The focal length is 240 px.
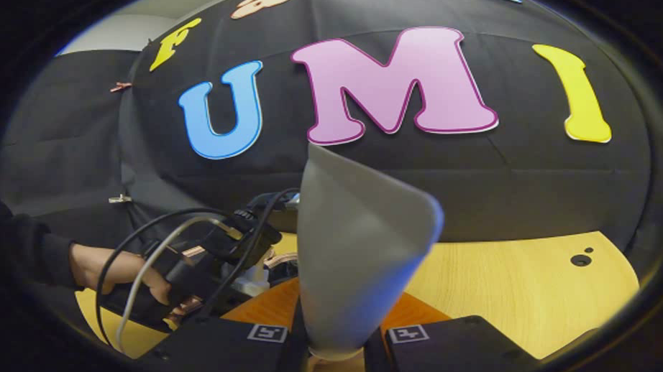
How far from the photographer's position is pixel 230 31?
48.2cm

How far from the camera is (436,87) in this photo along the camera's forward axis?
0.353 meters

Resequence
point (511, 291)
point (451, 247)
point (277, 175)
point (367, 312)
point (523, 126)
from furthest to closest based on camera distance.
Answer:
point (277, 175) → point (451, 247) → point (523, 126) → point (511, 291) → point (367, 312)

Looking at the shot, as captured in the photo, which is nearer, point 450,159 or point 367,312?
point 367,312

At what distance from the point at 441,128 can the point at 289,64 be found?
368 millimetres

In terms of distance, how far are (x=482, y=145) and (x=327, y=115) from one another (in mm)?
315

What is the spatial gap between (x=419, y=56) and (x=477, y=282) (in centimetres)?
48.9

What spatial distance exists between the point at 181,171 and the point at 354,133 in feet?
1.719

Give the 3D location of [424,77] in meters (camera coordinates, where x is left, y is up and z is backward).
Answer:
(-0.171, 0.230, -0.355)

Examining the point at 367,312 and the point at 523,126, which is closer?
the point at 367,312

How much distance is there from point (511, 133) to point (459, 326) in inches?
17.18

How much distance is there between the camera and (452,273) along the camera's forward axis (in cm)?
37.0

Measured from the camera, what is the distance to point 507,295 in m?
0.257

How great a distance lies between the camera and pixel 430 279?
371 millimetres

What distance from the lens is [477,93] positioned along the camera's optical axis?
0.328 meters

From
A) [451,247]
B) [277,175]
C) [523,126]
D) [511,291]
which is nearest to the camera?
[511,291]

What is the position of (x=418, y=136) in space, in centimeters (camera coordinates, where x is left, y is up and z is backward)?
(-16.5, 10.8, -40.1)

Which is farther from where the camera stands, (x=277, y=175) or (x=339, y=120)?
(x=277, y=175)

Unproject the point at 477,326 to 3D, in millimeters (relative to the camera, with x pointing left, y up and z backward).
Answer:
(-57, -62, -59)

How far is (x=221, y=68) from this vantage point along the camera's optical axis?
0.506 meters

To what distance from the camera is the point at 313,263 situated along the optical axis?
6.8 cm

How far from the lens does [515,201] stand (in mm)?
373

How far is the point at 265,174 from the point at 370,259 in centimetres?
55.4
